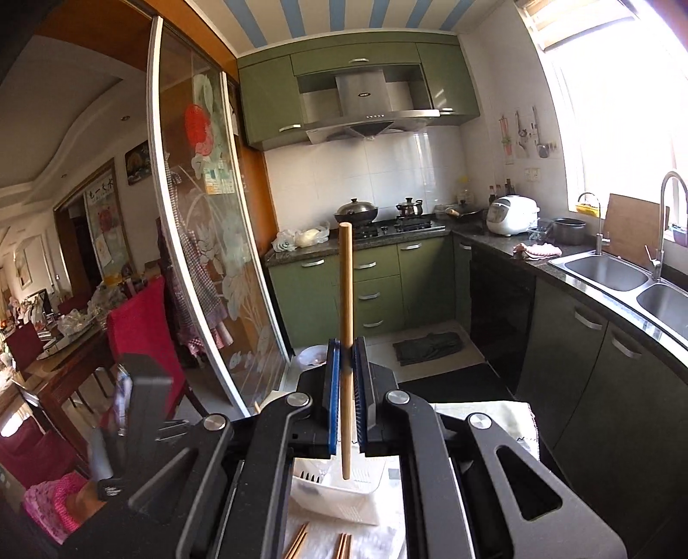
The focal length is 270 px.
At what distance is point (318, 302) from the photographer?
1848 mm

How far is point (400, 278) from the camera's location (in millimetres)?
1783

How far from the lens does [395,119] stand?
150.7 cm

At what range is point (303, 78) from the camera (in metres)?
1.48

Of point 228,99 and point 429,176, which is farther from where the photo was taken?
point 429,176

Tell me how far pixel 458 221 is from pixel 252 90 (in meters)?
1.80

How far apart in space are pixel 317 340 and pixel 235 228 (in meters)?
1.03

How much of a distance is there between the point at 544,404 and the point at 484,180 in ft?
5.57

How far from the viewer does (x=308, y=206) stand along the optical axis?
2138mm

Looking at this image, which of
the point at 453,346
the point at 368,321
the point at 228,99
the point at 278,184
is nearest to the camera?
the point at 228,99

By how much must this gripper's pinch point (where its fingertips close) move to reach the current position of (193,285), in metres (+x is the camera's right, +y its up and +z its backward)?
(-0.563, 0.029, -0.763)

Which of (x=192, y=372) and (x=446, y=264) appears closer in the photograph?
(x=446, y=264)

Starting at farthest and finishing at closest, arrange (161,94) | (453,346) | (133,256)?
(133,256), (453,346), (161,94)

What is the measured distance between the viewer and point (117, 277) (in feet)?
5.12

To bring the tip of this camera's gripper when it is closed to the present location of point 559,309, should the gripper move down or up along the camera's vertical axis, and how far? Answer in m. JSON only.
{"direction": "down", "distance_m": 0.056}

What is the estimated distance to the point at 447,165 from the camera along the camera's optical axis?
79.35 inches

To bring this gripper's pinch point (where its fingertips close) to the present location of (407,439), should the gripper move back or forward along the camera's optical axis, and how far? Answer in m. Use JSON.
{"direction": "back", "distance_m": 0.067}

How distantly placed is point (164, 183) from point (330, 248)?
3.793 ft

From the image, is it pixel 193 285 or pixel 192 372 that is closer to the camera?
pixel 193 285

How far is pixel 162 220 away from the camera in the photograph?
0.74 metres

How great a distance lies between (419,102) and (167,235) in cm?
197.2

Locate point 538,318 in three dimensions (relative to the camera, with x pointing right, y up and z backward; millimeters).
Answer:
(793, -141, -846)

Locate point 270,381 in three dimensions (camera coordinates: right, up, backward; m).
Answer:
(-0.431, -0.586, -1.482)

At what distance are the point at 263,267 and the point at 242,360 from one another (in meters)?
0.73

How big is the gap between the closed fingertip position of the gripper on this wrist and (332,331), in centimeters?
183.9

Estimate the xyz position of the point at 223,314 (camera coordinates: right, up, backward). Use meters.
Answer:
(-0.530, -0.137, -1.100)

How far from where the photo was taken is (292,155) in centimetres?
199.7
